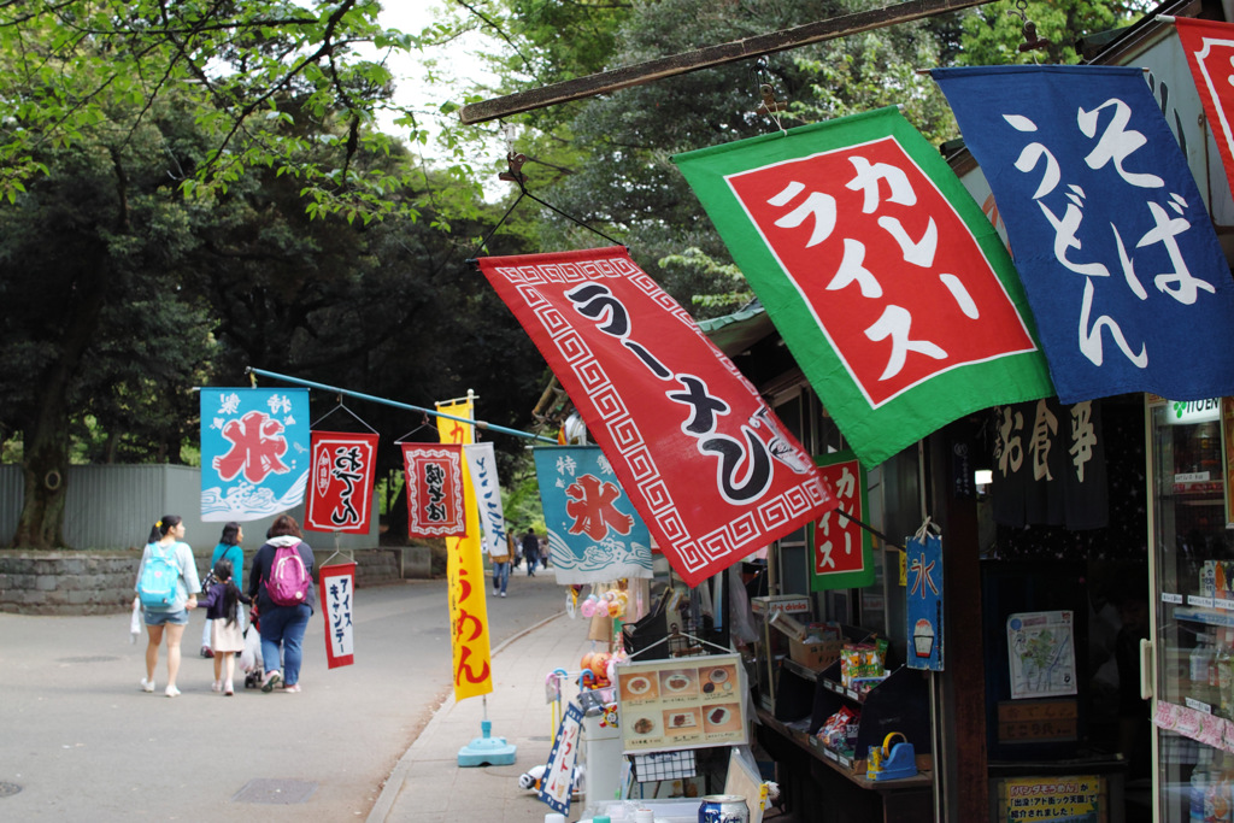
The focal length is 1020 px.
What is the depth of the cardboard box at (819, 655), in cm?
682.4
